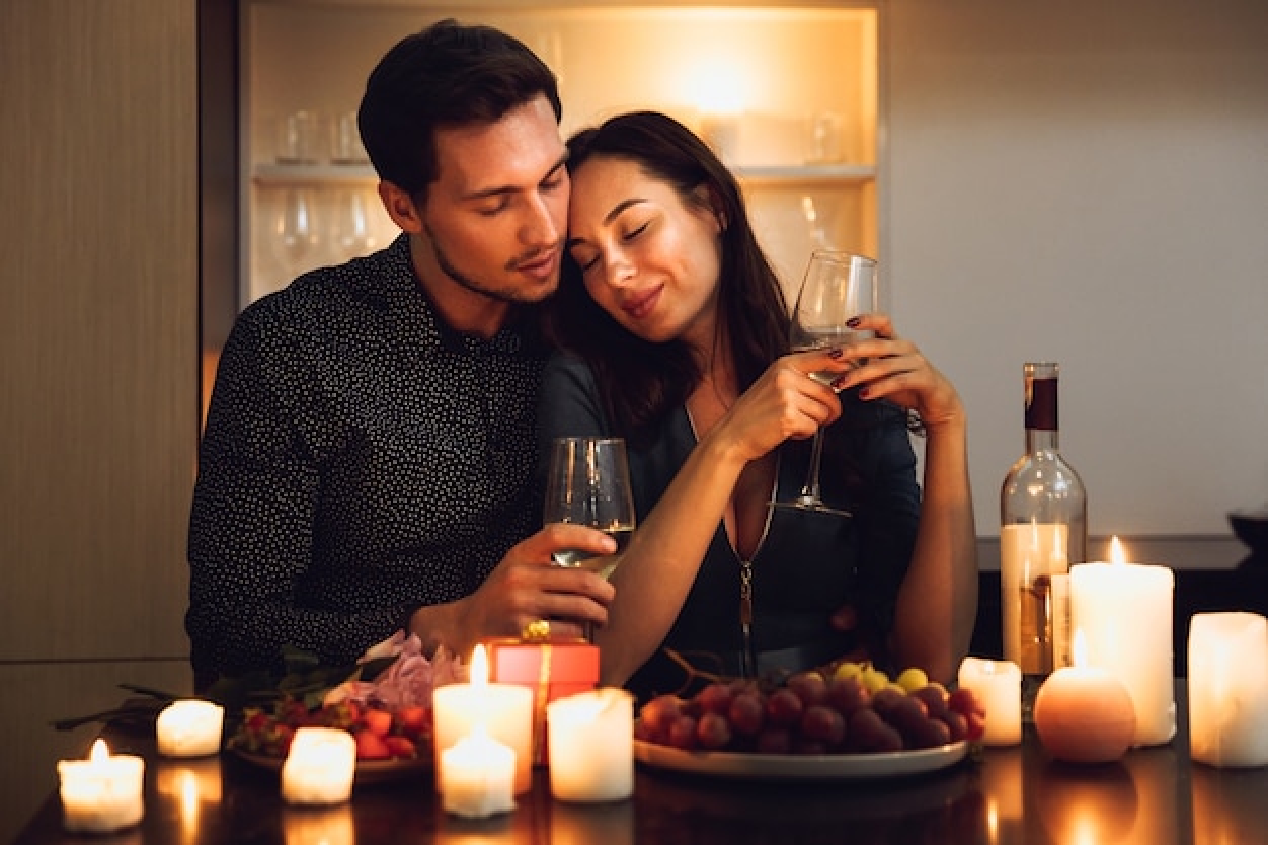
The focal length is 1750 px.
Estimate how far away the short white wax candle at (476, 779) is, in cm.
114.6
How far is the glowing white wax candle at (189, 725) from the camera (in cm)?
134.6
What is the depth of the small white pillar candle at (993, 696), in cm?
137.1
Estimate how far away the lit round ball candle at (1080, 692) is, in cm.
130.0
